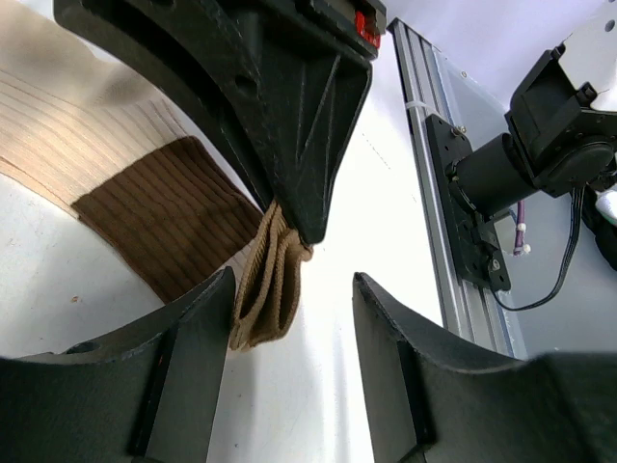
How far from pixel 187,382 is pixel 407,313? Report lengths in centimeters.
5.9
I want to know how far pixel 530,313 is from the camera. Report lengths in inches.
14.1
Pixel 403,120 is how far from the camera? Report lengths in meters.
0.397
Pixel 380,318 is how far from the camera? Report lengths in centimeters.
9.6
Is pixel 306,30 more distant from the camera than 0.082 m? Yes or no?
yes
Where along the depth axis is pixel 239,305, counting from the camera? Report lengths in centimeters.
13.7
